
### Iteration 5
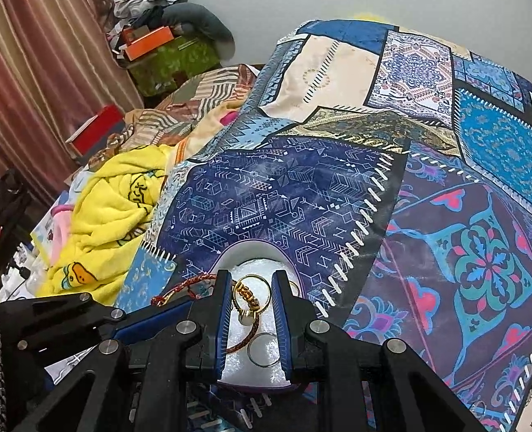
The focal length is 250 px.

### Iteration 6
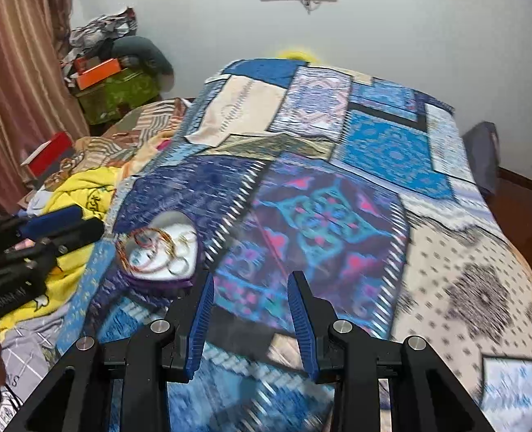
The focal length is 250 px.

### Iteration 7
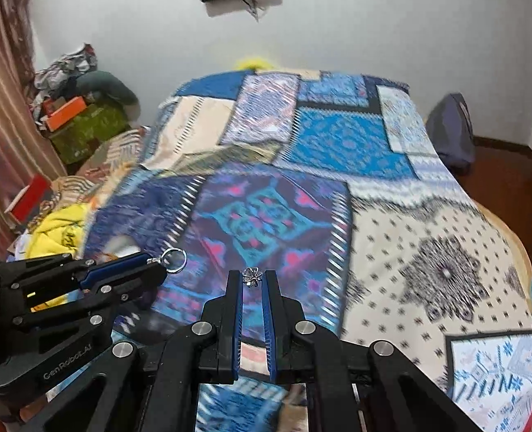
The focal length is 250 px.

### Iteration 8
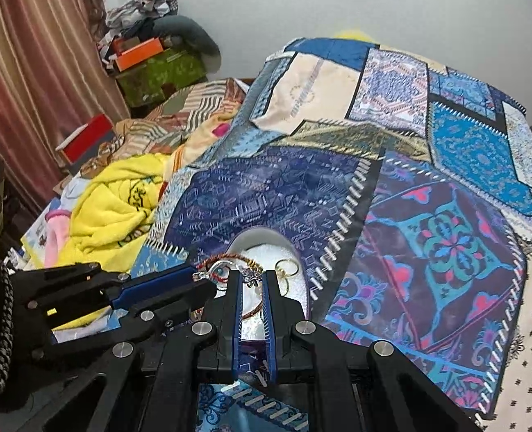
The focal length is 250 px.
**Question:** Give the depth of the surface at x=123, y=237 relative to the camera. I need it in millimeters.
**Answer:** About 384mm.

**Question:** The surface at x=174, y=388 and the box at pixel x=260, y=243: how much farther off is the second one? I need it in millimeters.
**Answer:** About 158mm.

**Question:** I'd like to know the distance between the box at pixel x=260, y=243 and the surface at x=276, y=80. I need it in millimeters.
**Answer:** About 432mm.

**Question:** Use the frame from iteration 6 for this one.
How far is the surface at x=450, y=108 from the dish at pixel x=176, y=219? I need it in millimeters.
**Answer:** About 801mm.

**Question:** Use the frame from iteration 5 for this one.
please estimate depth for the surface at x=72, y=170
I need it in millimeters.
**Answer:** About 1289mm.

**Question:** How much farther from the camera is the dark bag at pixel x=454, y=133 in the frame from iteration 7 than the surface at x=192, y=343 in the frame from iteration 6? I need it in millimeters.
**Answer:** 949mm.

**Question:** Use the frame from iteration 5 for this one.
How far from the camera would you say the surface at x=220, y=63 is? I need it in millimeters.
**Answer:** About 1516mm.

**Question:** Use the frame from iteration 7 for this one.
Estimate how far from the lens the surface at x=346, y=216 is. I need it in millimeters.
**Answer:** About 277mm.

